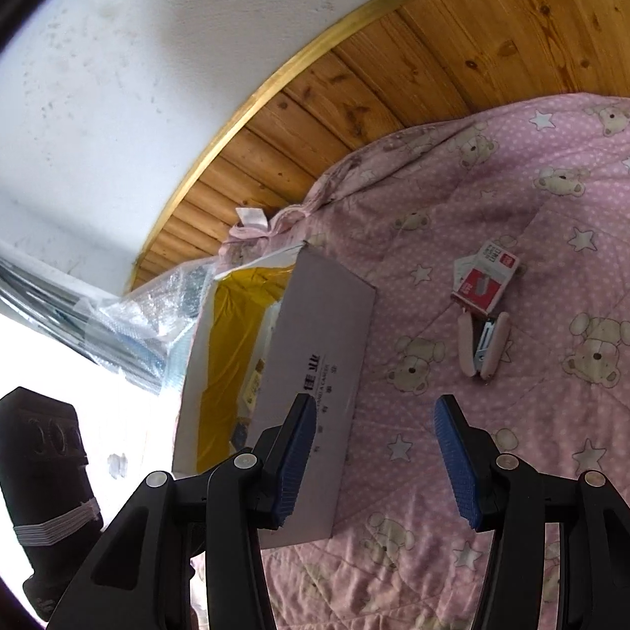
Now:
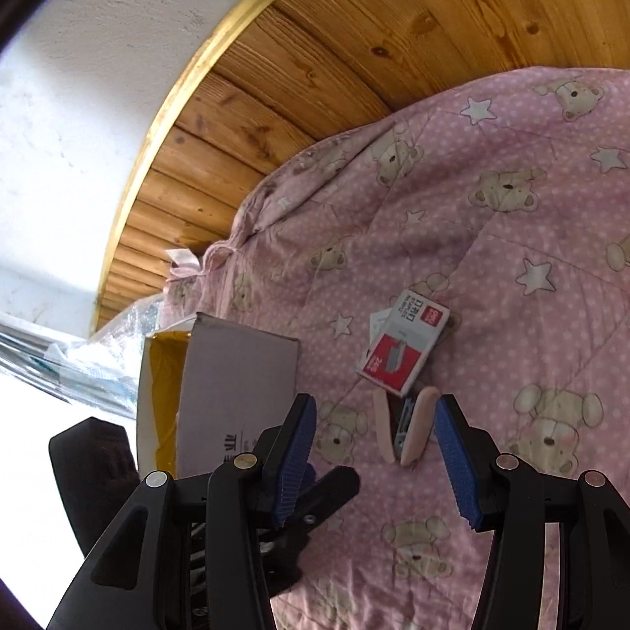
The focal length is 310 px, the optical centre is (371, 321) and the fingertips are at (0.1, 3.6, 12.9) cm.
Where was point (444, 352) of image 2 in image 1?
[514, 291]
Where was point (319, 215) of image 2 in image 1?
[403, 187]
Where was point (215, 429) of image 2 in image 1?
[305, 347]
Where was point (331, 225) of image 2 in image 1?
[414, 197]
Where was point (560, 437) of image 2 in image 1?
[606, 353]
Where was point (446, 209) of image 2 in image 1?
[516, 189]
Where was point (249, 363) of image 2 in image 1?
[339, 296]
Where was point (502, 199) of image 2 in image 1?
[557, 186]
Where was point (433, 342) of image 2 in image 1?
[509, 279]
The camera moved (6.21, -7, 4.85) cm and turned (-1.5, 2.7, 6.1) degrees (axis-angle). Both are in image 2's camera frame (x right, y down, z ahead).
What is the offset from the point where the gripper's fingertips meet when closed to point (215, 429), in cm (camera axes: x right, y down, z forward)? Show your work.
In image 1: (305, 347)
Lens distortion: too large to triangulate
Estimated depth ~ 23.4 cm
Right of the camera ~ -13.6 cm
Down from the camera ~ 9.4 cm
From the fingertips = (right, down, depth) - fingertips = (-13.6, 9.4, 23.4) - (0.1, 3.6, 12.9) = (-13.7, 5.8, 10.5) cm
Would the fingertips close on that exact spot? no
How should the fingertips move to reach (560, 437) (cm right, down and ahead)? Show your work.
In image 1: (606, 353)
Lens distortion: too large to triangulate
Estimated depth ~ 15.3 cm
Right of the camera ~ 11.5 cm
Down from the camera ~ 7.1 cm
From the fingertips = (right, down, depth) - fingertips = (11.5, 7.1, 15.3) - (0.1, 3.6, 12.9) = (11.4, 3.5, 2.4) cm
Would the fingertips close on that exact spot? no
